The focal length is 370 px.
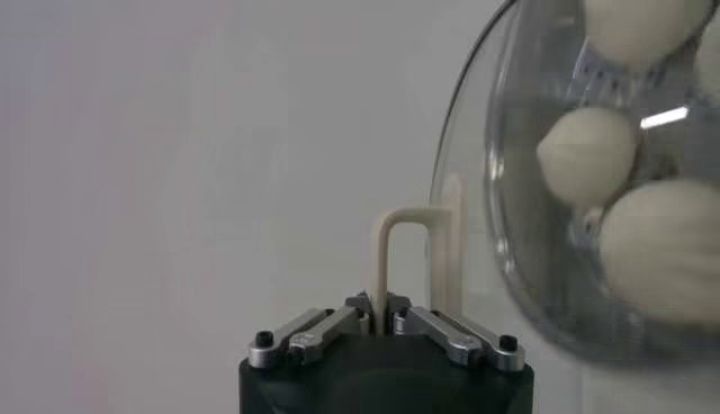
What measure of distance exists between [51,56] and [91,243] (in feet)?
0.868

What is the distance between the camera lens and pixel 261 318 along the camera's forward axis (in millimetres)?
508

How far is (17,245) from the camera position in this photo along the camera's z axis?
48.9cm

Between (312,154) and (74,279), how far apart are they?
1.182 feet

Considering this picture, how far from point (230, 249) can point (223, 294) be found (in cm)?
6.2

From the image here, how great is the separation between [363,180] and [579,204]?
30.9cm

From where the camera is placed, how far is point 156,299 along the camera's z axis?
49.6 centimetres

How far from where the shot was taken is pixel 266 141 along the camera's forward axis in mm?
520

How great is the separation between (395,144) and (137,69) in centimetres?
37.5

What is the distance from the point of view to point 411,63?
1.759ft

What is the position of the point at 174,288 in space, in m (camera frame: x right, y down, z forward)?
(-0.253, 0.108, 0.499)

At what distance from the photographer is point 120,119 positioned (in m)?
0.505

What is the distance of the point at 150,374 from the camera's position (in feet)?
1.616

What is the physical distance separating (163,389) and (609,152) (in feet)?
1.876

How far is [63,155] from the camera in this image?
0.499 m

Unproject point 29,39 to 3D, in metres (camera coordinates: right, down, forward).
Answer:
(-0.457, -0.232, 0.506)

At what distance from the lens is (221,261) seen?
0.508 m

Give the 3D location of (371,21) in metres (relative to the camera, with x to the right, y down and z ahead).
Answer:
(0.014, -0.267, 0.527)
